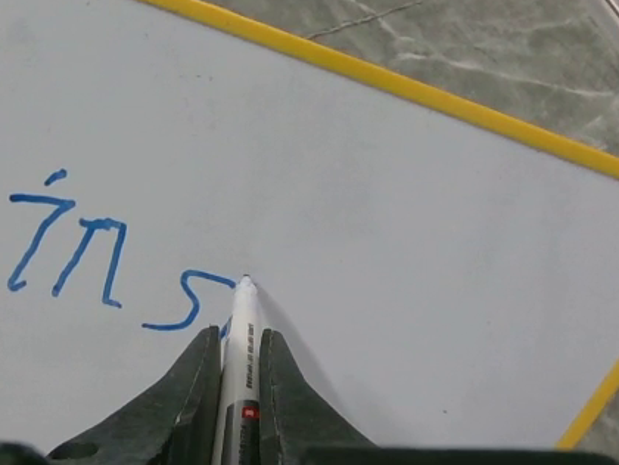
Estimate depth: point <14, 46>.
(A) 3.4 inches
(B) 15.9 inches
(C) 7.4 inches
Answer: C
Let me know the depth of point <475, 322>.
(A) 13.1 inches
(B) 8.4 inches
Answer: B
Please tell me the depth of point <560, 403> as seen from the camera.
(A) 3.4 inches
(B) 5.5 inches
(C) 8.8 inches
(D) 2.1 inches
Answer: C
